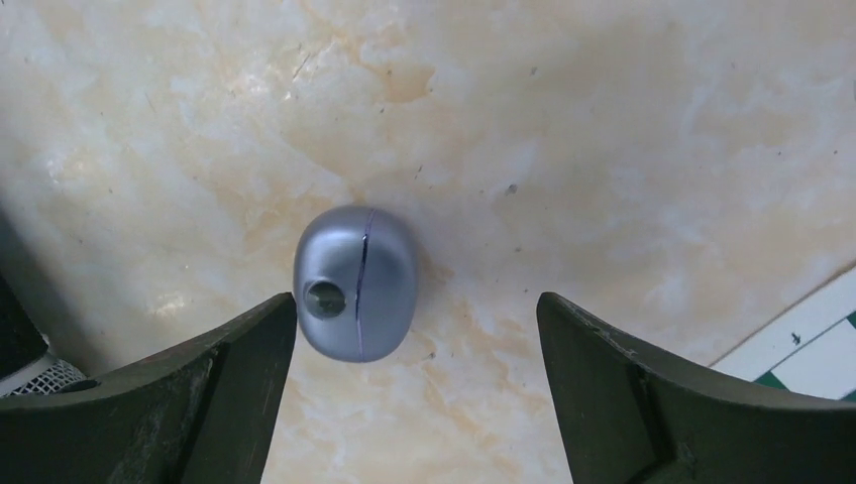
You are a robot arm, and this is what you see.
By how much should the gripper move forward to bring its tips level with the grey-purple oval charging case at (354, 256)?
0.7 in
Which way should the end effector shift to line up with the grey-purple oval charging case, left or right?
Left
